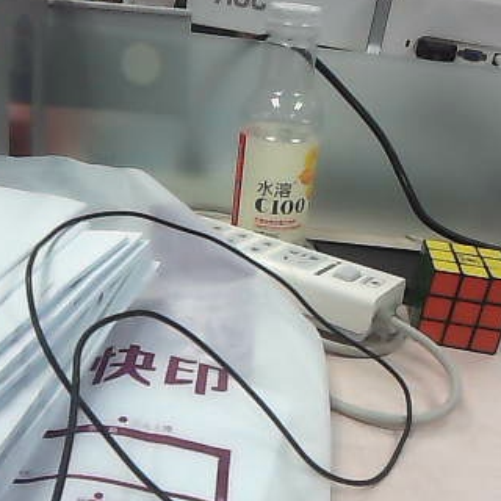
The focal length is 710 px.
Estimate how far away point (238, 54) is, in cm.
61.0
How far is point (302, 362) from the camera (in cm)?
40.8
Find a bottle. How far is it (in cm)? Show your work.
Position in the image: (279, 144)
Edge pixels: (247, 116), (318, 126)
Apparent span = sqrt((318 - 247)**2 + (126 - 116)**2) = 72 px
Actual span ~ 5.6 cm
Depth = focal length * actual span / apparent span = 710 * 5.6 / 72 = 55.2 cm
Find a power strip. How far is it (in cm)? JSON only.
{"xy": [349, 293], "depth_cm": 46.6}
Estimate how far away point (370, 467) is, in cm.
37.7
